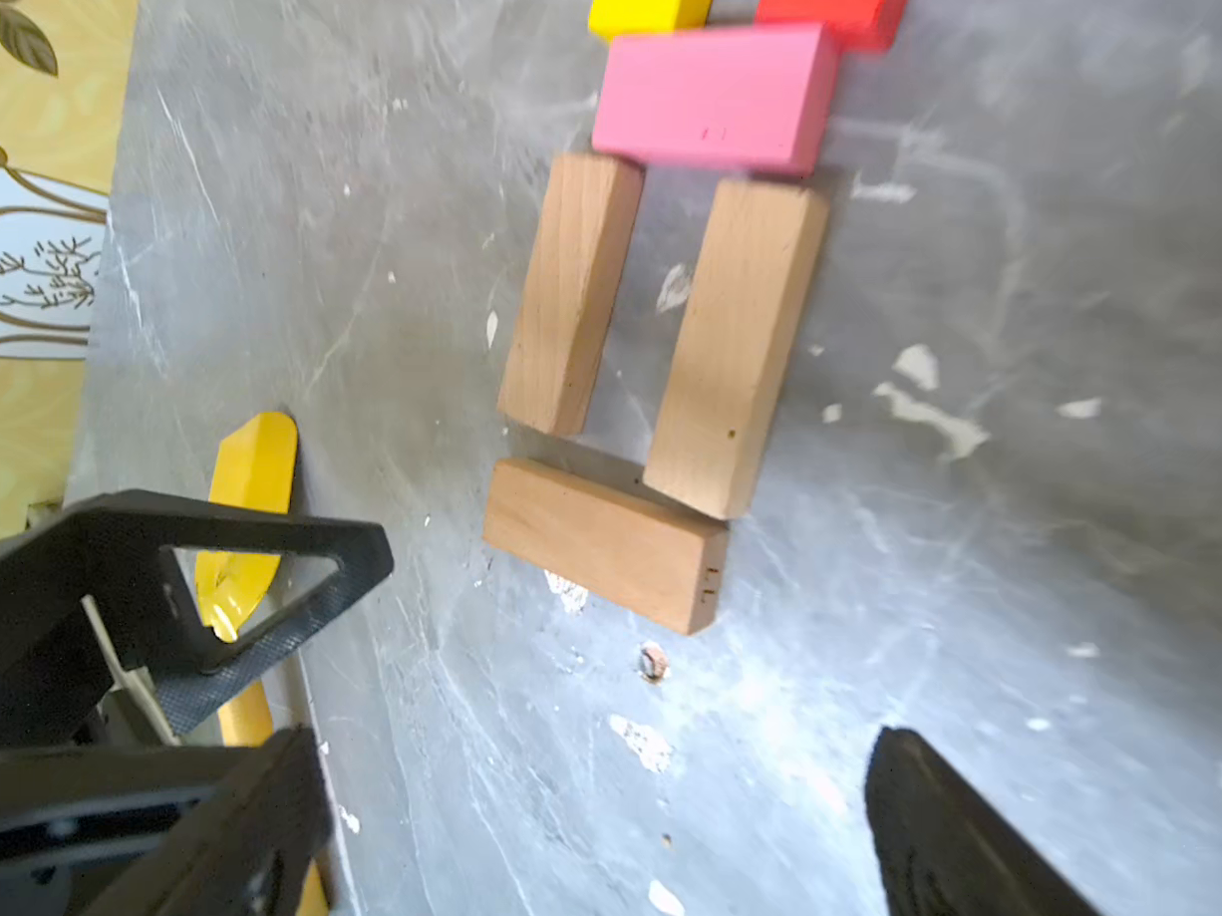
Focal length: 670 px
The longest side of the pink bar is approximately 6.0 cm.
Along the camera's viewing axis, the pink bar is 16.6 cm out.
